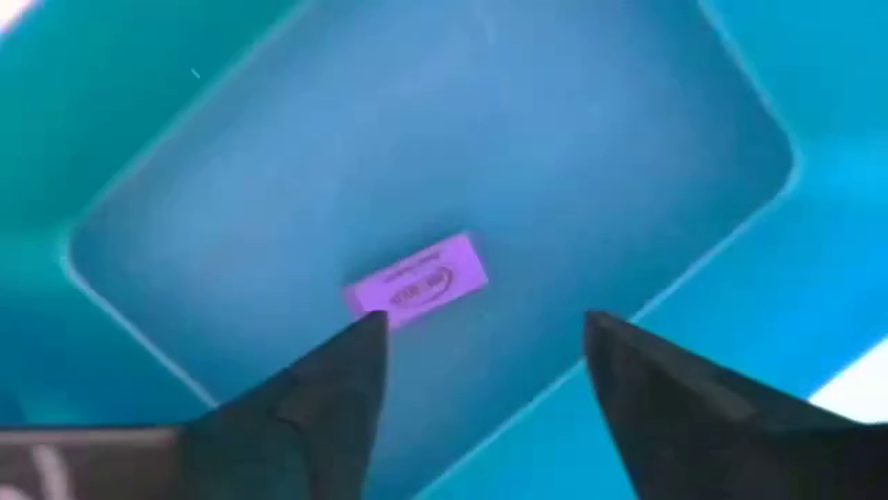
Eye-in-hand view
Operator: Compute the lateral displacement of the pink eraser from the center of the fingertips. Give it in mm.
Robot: Estimate: 24mm to the left.
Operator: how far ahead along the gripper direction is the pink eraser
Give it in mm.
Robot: 50mm.
